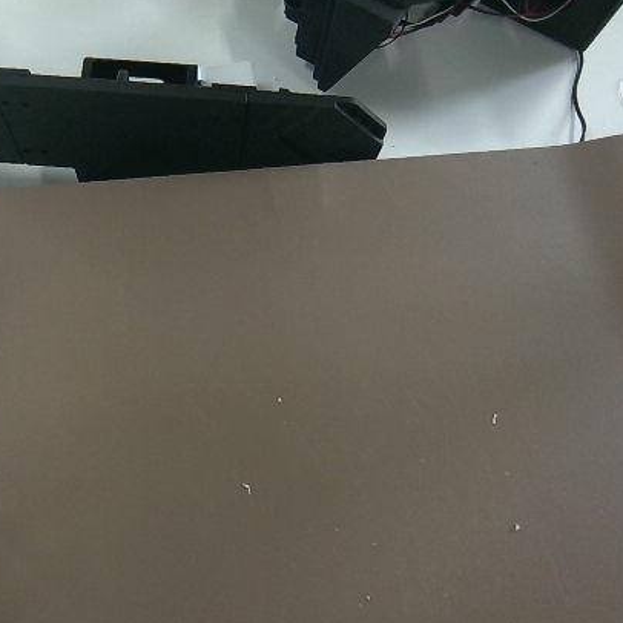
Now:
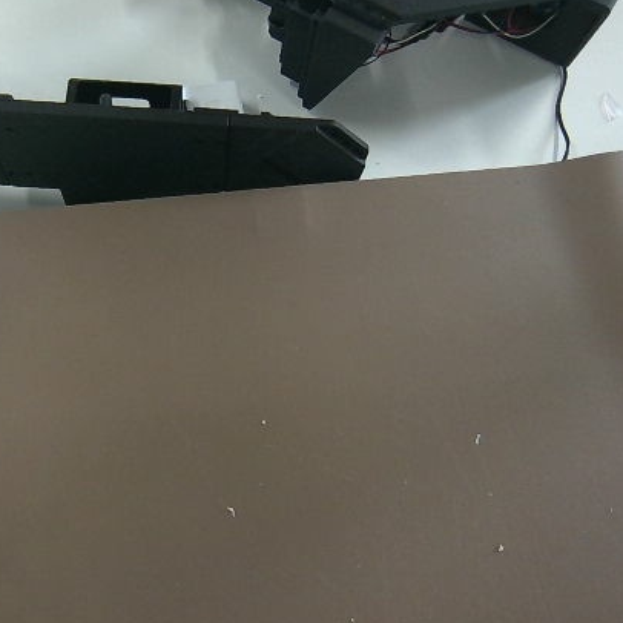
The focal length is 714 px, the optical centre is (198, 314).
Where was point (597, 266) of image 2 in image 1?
[615, 247]
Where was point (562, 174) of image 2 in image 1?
[581, 154]
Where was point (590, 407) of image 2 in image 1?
[607, 388]
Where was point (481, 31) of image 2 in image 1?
[497, 14]
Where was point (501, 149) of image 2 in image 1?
[516, 132]
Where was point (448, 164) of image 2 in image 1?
[464, 148]
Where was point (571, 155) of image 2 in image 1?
[588, 138]
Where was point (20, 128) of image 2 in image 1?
[37, 103]
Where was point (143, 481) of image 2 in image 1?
[158, 457]
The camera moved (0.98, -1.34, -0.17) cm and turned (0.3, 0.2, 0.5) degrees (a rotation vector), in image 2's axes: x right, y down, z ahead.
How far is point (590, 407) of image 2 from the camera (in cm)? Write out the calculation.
In image 1: (607, 388)
Lens distortion: small
Without the rotation = (607, 388) rotated by (-0.3, -0.2, -0.5) degrees = (605, 388)
Parallax in y = 388 - 407 = -19 px
Pixels from centre = 388 - 314 = 74 px
Depth = (focal length × move down - pixels from centre × move ahead) / parallax = (714 × (-1.34) - 74 × (-0.17)) / (-19) = (-956.76 - (-12.58)) / (-19) = -944.18 / (-19) = 49.7 cm
